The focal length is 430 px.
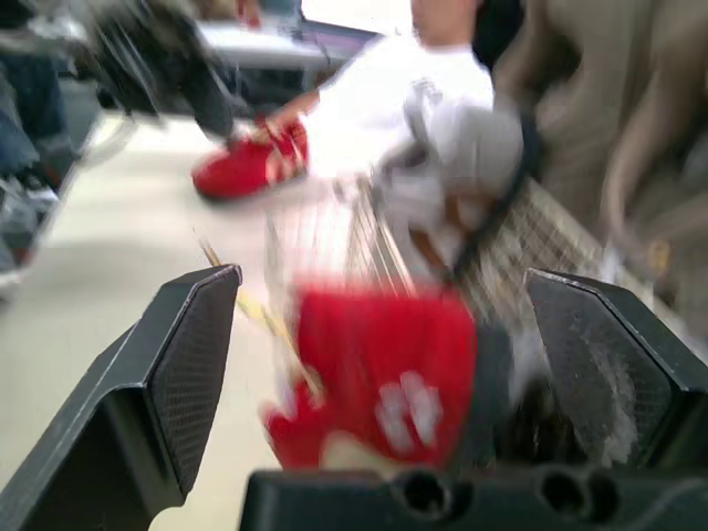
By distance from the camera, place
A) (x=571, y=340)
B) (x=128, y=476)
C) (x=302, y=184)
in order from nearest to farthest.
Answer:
(x=128, y=476) < (x=571, y=340) < (x=302, y=184)

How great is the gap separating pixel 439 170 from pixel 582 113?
0.079 metres

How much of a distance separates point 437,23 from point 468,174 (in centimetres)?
67.5

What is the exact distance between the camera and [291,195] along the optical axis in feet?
1.764

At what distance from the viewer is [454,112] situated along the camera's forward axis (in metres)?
0.232

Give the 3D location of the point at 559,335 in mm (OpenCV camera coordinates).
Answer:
(43, 14, 89)

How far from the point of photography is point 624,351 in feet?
0.226

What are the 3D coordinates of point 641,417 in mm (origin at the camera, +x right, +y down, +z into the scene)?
(44, 23, 65)

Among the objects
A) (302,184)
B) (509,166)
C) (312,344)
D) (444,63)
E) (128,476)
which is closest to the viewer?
(128,476)

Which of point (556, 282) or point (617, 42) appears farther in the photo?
point (617, 42)

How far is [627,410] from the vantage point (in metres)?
0.068

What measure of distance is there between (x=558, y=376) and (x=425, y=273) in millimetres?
183

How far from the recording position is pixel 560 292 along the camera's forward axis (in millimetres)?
89

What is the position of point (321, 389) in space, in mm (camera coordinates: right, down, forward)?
(-10, 40, 142)

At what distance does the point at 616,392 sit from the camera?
0.230 ft

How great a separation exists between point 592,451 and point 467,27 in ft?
2.829

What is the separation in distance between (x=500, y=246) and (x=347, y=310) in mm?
117

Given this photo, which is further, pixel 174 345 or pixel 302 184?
pixel 302 184

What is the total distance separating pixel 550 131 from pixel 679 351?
0.164 meters

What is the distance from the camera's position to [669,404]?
60 millimetres

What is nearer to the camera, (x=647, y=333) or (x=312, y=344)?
(x=647, y=333)

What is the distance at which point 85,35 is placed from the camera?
0.254 meters

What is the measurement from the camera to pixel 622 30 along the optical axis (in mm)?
166
